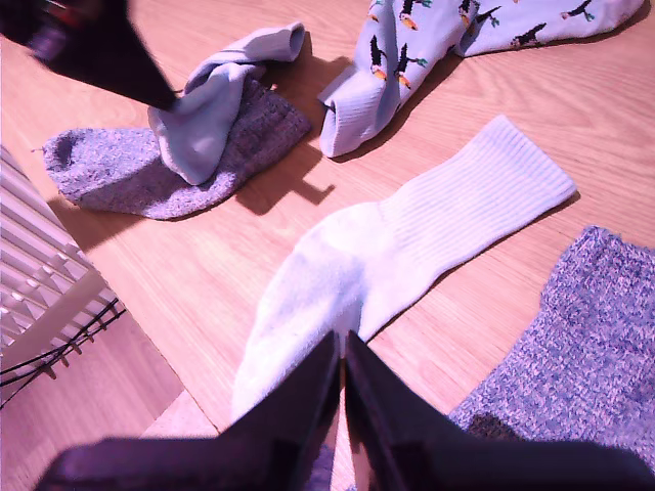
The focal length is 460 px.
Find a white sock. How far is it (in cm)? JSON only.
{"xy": [374, 256], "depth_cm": 27.3}
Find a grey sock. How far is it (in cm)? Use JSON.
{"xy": [105, 169], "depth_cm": 38.7}
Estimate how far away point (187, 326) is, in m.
0.293
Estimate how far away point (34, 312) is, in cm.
119.9
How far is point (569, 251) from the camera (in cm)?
23.0
